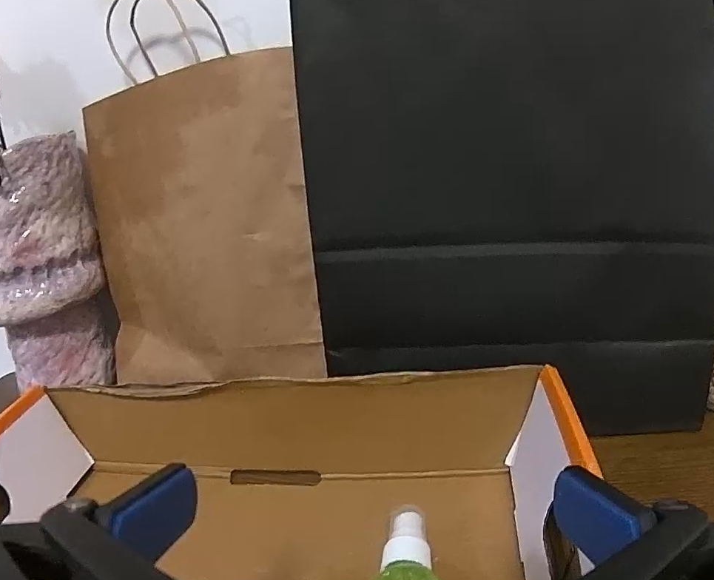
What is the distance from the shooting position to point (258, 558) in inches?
10.54

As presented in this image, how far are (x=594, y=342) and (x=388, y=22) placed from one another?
0.760ft

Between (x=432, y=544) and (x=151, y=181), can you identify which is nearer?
(x=432, y=544)

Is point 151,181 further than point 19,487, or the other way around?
point 151,181

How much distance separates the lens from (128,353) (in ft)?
1.53

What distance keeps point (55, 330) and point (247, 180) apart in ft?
0.74

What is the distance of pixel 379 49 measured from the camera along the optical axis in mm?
302

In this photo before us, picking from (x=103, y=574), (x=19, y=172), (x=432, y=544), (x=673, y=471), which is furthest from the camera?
(x=19, y=172)

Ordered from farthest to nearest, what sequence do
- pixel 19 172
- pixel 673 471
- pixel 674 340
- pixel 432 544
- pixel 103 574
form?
pixel 19 172 → pixel 674 340 → pixel 673 471 → pixel 432 544 → pixel 103 574

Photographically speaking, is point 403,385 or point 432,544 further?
point 403,385

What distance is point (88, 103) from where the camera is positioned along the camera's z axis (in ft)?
1.55

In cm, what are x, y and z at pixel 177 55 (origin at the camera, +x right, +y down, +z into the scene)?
(-15.9, -21.0, 44.0)

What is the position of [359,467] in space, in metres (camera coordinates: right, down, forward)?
(0.001, 0.108, 0.325)

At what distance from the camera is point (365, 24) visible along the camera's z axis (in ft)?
0.98

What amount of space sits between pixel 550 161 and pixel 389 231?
0.10 meters

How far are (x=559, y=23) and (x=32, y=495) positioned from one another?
430 millimetres

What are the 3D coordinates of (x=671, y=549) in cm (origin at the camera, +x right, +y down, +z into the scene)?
(4.7, 3.8, 6.6)

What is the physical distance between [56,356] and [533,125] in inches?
16.85

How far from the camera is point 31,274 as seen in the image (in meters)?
0.41

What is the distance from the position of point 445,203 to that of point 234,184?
0.16 meters

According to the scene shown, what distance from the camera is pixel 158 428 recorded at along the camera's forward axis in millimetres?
338

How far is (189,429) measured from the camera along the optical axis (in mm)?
335

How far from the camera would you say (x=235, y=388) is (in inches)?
12.58
